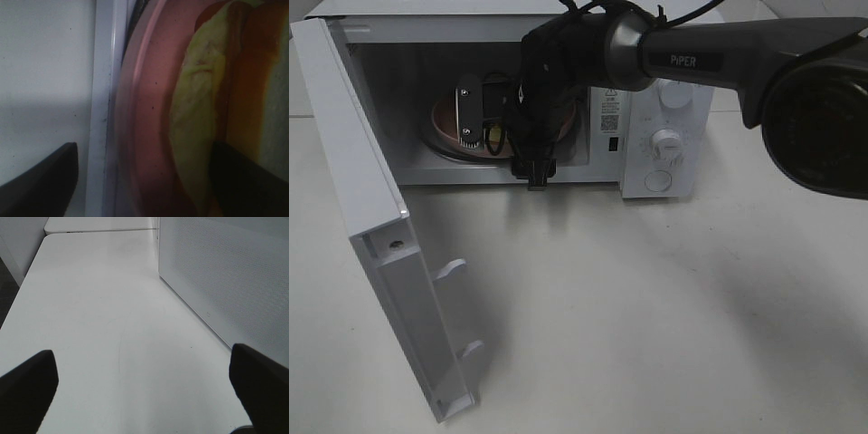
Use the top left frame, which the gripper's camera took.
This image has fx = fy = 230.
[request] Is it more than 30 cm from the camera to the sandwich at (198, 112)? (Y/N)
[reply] N
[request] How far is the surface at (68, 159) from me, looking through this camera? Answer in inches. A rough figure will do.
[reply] around 4 in
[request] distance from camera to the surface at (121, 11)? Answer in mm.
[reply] around 125 mm
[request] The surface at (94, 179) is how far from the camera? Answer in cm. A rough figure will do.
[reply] around 14 cm
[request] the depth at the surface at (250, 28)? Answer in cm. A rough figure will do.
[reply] around 13 cm
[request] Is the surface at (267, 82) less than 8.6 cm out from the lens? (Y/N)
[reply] N
